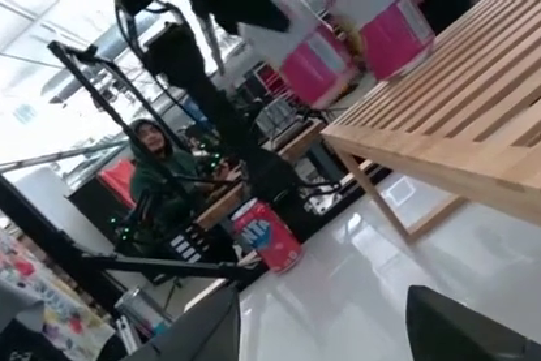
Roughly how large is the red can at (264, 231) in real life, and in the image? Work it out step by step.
Real size ≈ 12.8 cm
Edge pixels: (242, 207), (293, 263)
Size in the image = √((293 − 242)² + (263 − 207)²) = 76 px
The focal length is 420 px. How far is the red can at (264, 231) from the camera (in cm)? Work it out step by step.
Distance from the camera = focal length × real size ÷ size in the image = 420 × 12.8 ÷ 76 = 70.7 cm
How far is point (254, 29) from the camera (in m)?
0.40
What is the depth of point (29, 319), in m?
3.02
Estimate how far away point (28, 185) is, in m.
4.24
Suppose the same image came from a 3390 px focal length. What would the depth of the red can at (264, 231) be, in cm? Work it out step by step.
Distance from the camera = focal length × real size ÷ size in the image = 3390 × 12.8 ÷ 76 = 570.9 cm
